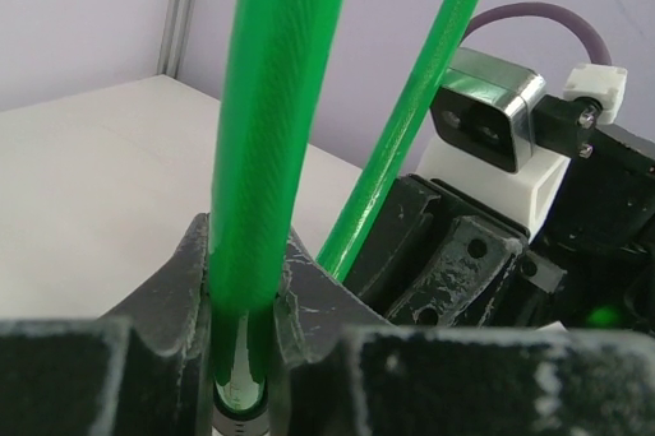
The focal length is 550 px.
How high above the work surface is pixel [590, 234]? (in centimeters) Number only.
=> 22.2
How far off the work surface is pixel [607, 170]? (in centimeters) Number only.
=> 25.2
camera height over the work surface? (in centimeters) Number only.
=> 32.6
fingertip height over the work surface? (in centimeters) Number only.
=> 24.4
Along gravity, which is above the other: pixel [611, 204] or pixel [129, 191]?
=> pixel [611, 204]
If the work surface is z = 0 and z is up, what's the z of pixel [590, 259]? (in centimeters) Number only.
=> 21.3
